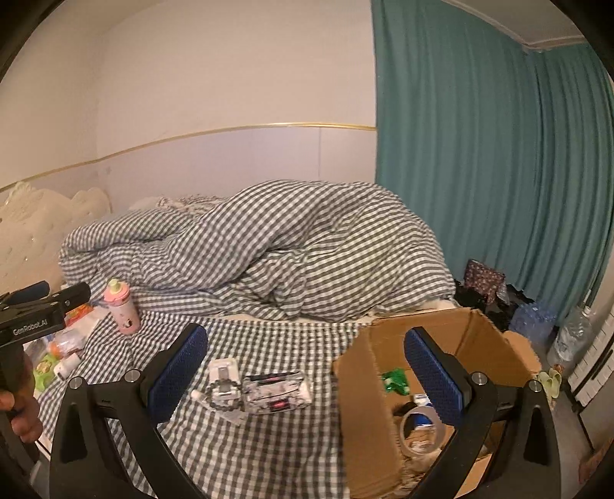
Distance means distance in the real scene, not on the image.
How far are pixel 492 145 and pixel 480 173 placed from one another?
0.877 ft

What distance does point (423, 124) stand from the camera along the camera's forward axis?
1.230 metres

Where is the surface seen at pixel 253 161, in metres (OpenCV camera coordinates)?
(-0.321, -0.573, 1.314)

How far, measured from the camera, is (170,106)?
3.734ft

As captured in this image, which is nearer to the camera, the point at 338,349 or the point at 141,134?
the point at 338,349

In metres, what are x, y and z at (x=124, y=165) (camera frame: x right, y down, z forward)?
(-1.372, -0.693, 1.282)

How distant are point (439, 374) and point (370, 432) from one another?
233 millimetres

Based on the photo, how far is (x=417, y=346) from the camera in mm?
97

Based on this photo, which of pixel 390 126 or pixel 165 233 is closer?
pixel 165 233

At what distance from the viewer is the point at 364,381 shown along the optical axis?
0.304 meters

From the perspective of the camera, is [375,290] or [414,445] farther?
[375,290]

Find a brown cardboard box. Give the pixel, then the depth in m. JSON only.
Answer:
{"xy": [368, 403], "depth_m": 0.266}

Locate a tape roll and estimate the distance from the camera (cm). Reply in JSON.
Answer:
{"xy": [418, 420], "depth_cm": 30.2}

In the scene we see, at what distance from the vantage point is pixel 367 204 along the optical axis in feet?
2.153

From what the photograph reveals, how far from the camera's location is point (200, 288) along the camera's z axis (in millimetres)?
607

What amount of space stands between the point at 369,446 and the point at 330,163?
1357 mm

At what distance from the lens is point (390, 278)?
58.6cm

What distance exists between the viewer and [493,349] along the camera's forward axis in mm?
306

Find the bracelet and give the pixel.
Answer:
[225,388]

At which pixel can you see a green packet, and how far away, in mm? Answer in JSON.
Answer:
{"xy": [395, 380], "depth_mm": 389}

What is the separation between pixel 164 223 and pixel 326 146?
990mm
